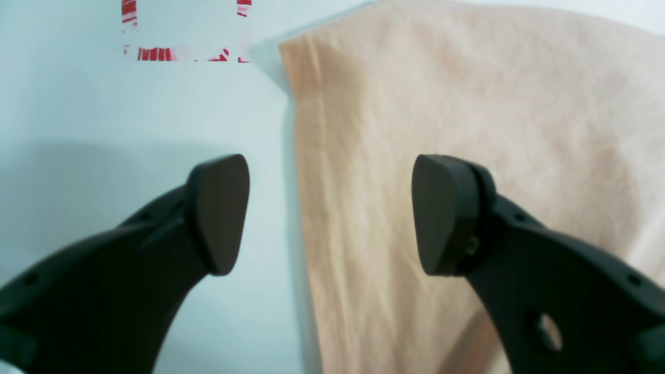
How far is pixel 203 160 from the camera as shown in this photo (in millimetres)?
187

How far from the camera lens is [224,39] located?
186mm

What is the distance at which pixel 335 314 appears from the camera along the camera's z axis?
18.8 centimetres

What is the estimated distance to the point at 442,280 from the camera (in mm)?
189

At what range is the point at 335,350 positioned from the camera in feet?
0.616

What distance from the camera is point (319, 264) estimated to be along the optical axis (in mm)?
187

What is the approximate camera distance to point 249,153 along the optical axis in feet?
0.612

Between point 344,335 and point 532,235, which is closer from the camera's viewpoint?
point 532,235

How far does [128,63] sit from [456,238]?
0.745 ft

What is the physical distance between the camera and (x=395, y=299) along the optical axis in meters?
0.187

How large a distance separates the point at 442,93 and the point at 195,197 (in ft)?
0.542

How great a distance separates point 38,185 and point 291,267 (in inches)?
7.18

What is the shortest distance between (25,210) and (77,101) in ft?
0.275

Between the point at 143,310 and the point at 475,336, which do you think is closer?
the point at 143,310

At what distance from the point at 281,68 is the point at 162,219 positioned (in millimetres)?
144

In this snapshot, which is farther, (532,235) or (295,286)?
(295,286)

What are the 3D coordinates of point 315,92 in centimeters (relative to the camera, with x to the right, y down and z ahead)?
(-1.5, -6.4, 18.5)

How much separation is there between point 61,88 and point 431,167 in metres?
0.247

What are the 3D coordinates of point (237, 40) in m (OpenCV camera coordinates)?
(-0.067, -0.099, 0.185)

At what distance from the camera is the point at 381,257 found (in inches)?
7.33

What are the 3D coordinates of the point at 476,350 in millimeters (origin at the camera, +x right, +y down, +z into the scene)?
(92, 107, 187)
